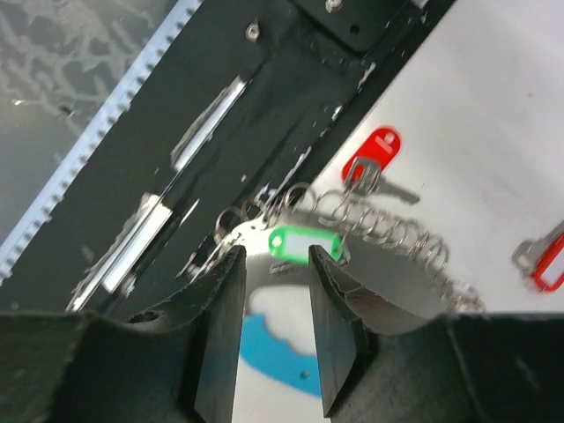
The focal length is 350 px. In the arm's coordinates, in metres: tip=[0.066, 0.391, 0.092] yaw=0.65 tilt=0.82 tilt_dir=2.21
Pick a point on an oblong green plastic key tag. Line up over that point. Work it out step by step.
Oblong green plastic key tag: pixel (288, 241)
Spot straight below the gripper: (276, 229)
Gap right in the image ≈ 0.009 m
Gap up in the image ≈ -0.008 m
Image right, in the arm's axes = (cos(yaw), sin(yaw)) = (cos(0.65), sin(0.65)) = (0.796, 0.605)
Image up, in the arm's axes = (-sin(yaw), cos(yaw)) = (-0.605, 0.796)
Move = gap right × image right + gap up × image up = 0.009 × (0.796, 0.605) + (-0.008) × (-0.605, 0.796) = (0.012, -0.001) m
Goal = tip + move = (0.066, 0.391) + (0.012, -0.001) = (0.078, 0.390) m
Length of the move = √(0.012² + (-0.001)²) = 0.012 m
Lined up to begin with (within 0.02 m)? 0.012 < 0.02, so yes
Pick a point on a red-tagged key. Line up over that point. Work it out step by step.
Red-tagged key: pixel (381, 147)
Spot straight below the gripper: (276, 229)
Gap right in the image ≈ 0.070 m
Gap up in the image ≈ 0.056 m
Image right, in the arm's axes = (cos(yaw), sin(yaw)) = (cos(0.65), sin(0.65)) = (0.796, 0.605)
Image up, in the arm's axes = (-sin(yaw), cos(yaw)) = (-0.605, 0.796)
Move = gap right × image right + gap up × image up = 0.070 × (0.796, 0.605) + 0.056 × (-0.605, 0.796) = (0.022, 0.087) m
Goal = tip + move = (0.066, 0.391) + (0.022, 0.087) = (0.088, 0.478) m
Length of the move = √(0.022² + 0.087²) = 0.090 m
Lined up to begin with (within 0.02 m)? 0.090 ≥ 0.02, so no
